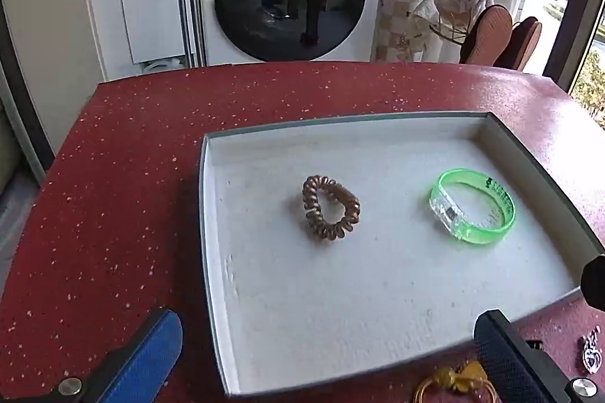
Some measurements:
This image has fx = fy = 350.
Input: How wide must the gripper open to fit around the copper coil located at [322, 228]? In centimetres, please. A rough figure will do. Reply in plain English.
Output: Edge to edge, the copper coil located at [322, 228] spans 5 centimeters.
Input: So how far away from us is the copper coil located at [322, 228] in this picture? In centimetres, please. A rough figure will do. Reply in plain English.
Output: The copper coil located at [322, 228] appears at a camera distance of 25 centimeters.
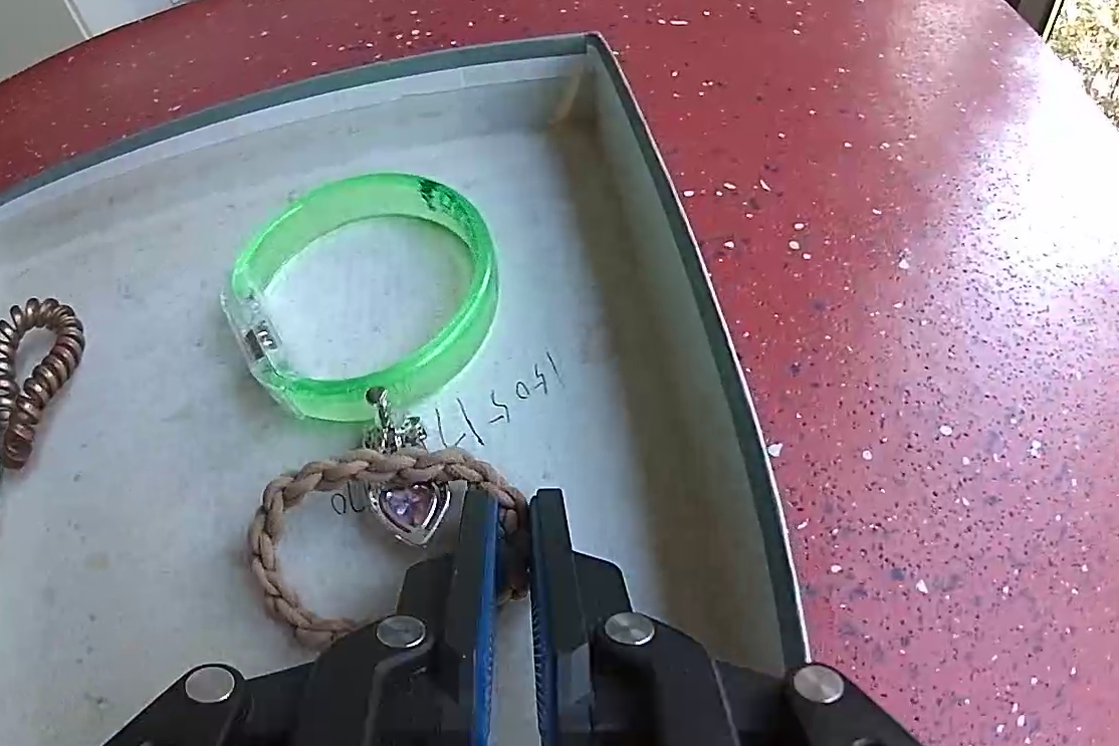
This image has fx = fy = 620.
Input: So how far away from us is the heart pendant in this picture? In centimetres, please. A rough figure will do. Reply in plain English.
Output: The heart pendant appears at a camera distance of 13 centimeters.
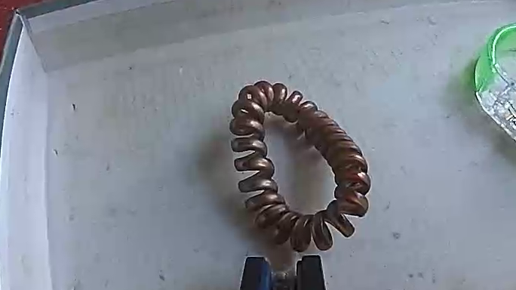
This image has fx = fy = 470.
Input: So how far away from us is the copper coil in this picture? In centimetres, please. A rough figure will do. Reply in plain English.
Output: The copper coil appears at a camera distance of 15 centimeters.
